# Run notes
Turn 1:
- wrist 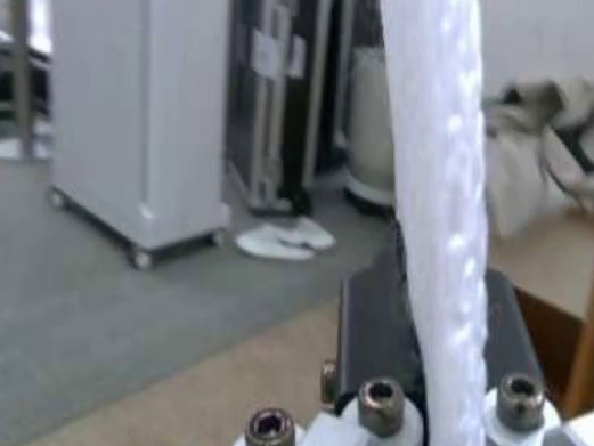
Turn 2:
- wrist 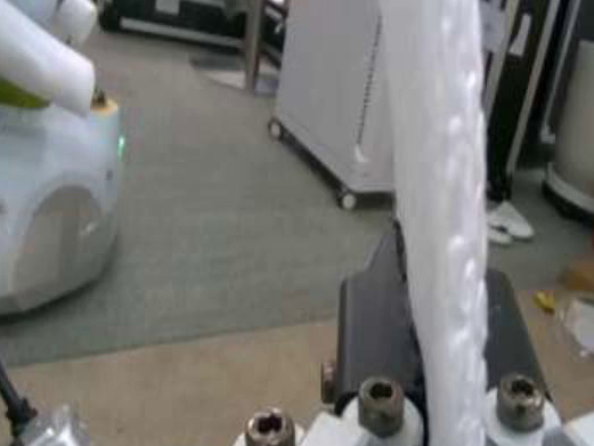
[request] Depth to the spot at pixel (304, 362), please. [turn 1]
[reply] 1.41 m
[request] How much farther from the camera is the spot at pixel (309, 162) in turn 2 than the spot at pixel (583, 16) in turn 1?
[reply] 0.42 m
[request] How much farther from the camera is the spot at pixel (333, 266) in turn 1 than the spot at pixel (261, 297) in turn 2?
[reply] 0.64 m
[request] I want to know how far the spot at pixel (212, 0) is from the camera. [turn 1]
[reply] 1.72 m
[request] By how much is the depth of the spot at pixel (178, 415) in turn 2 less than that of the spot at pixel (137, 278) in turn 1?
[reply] 0.77 m
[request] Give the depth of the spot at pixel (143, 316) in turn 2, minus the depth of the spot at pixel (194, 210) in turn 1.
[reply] -0.71 m
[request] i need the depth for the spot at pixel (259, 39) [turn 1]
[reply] 2.11 m
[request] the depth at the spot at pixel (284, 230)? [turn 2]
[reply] 1.52 m
